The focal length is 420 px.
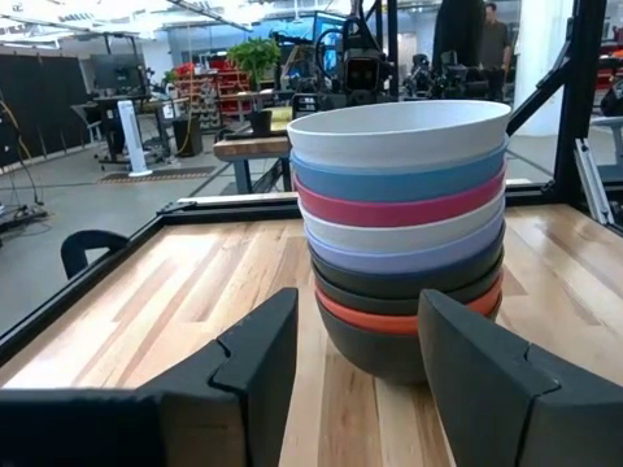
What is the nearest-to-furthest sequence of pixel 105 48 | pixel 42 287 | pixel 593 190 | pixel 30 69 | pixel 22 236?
pixel 593 190 < pixel 42 287 < pixel 22 236 < pixel 30 69 < pixel 105 48

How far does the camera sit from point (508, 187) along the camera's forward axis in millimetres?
793

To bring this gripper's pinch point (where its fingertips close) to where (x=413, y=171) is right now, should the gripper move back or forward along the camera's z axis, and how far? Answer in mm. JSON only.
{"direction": "forward", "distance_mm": 129}

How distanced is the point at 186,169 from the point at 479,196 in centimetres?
598.5

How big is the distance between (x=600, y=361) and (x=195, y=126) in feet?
21.077

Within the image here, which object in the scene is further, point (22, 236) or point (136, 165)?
point (136, 165)

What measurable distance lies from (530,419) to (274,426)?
0.151 ft

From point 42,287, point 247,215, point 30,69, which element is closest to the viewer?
point 247,215

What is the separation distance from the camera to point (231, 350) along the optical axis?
0.237ft

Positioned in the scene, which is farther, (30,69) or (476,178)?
(30,69)

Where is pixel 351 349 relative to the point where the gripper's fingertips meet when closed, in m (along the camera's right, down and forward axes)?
(0.015, 0.064, 0.196)

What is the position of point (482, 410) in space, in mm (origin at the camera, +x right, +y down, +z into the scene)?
(29, 30, 69)

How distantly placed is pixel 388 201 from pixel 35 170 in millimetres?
6858

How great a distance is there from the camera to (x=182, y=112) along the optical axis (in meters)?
6.216

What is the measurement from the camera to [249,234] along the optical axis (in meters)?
0.728

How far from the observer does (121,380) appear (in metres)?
0.384

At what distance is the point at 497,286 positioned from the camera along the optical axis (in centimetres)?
30.0

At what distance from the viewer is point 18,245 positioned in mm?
3537

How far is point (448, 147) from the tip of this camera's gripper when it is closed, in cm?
15.6

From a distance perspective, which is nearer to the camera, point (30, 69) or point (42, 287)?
point (42, 287)

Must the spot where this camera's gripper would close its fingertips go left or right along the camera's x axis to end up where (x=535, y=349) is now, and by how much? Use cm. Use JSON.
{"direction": "right", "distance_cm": 2.4}

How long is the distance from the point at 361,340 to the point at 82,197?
5325mm

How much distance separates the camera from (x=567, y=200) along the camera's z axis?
72.1 centimetres

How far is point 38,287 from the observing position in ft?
8.957

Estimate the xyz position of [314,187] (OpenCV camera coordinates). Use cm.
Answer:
(0.2, -2.9, 26.7)

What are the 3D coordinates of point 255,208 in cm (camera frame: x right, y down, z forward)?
(-10.7, -4.9, 81.5)

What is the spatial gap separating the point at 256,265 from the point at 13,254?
3551 millimetres
